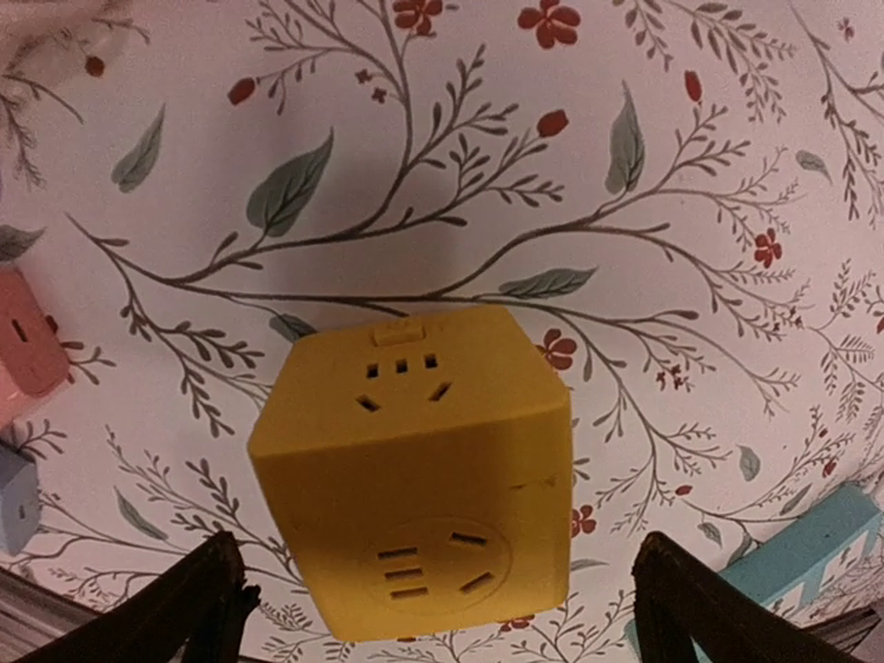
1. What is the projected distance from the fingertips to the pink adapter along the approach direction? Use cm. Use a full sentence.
The along-axis distance from the fingertips to the pink adapter works out to 2.8 cm.
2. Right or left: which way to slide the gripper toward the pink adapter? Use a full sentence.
In this image, the pink adapter sits on the gripper's left.
